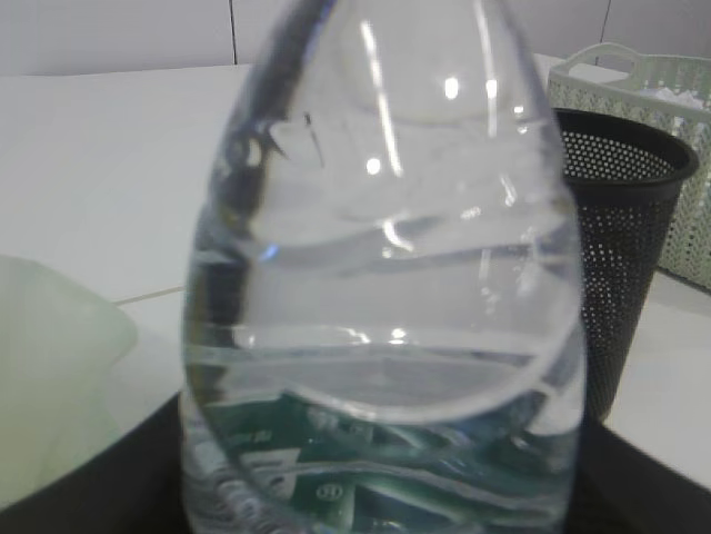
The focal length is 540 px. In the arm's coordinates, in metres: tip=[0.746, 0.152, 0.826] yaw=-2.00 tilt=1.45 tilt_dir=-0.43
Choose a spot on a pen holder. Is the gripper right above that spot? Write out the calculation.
Pen holder: pixel (628, 223)
Spot straight below the gripper: below the image
Offset right in the image ≈ 0.081 m
Offset up in the image ≈ 0.064 m
Image right, in the arm's axes = (cos(yaw), sin(yaw)) = (cos(-2.00), sin(-2.00)) = (-0.416, -0.909)
Image up, in the arm's axes = (-sin(yaw), cos(yaw)) = (0.909, -0.416)
Move = offset right × image right + offset up × image up = 0.081 × (-0.416, -0.909) + 0.064 × (0.909, -0.416) = (0.024, -0.100) m
Target = tip + move = (0.746, 0.152) + (0.024, -0.100) = (0.770, 0.052) m
Length of the move = √(0.024² + (-0.100)²) = 0.103 m
Lined up (within 0.02 m)? 0.103 ≥ 0.02, so no
